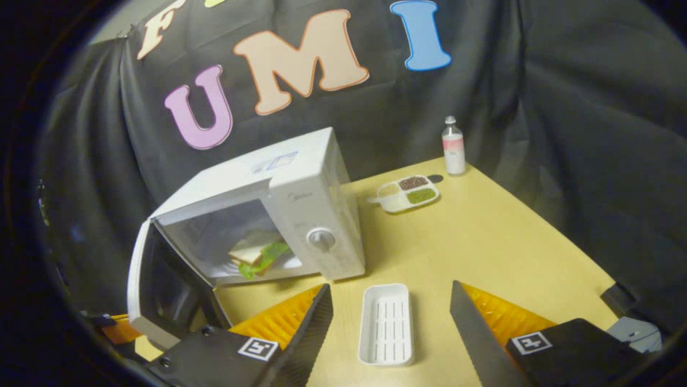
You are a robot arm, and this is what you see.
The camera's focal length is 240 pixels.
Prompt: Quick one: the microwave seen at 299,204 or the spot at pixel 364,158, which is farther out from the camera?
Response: The spot at pixel 364,158.

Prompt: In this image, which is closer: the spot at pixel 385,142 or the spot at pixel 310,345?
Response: The spot at pixel 310,345.

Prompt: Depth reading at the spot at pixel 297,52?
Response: 23 inches.

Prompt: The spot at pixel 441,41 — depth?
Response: 21 inches.

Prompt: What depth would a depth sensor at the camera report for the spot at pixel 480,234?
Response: 16 inches.

